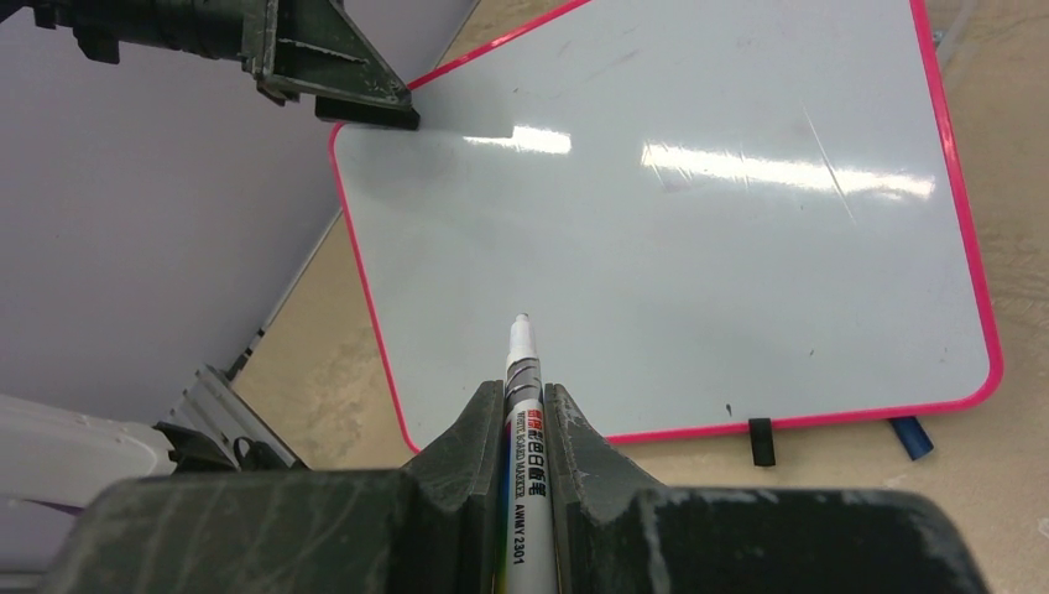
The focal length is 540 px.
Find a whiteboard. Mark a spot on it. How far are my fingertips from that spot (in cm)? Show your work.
Where the fingertips would meet: pixel (527, 399), depth ~ 14.8 cm
Whiteboard: pixel (672, 182), depth ~ 34.0 cm
Forward = object depth - fingertip depth = 34.0 - 14.8 = 19.2 cm
Right of the fingertips ~ 8.9 cm
Down from the fingertips ~ -10.3 cm
Distance = sqrt(forward**2 + right**2 + down**2) = sqrt(19.2**2 + 8.9**2 + (-10.3)**2) = 23.5 cm
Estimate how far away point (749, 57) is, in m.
0.309
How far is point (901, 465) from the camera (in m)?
0.319
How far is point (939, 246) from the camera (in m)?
0.284
